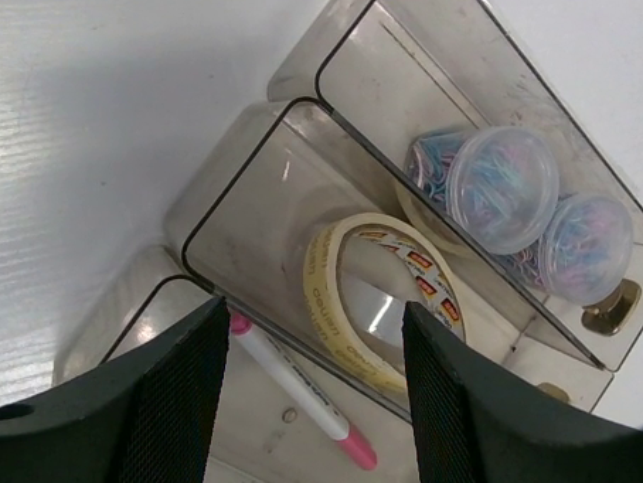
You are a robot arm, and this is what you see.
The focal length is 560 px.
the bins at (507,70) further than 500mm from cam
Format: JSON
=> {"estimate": false}
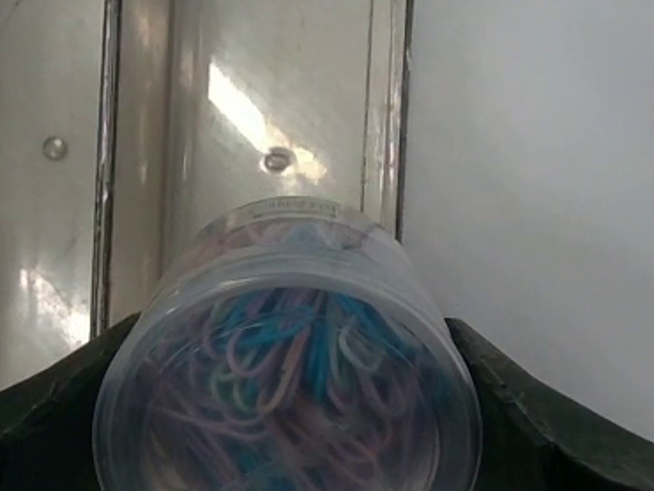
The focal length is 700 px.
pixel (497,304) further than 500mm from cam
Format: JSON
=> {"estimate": false}
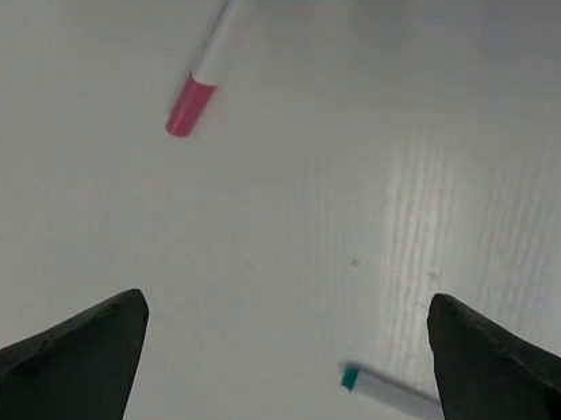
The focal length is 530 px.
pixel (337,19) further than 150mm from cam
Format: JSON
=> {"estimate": true}
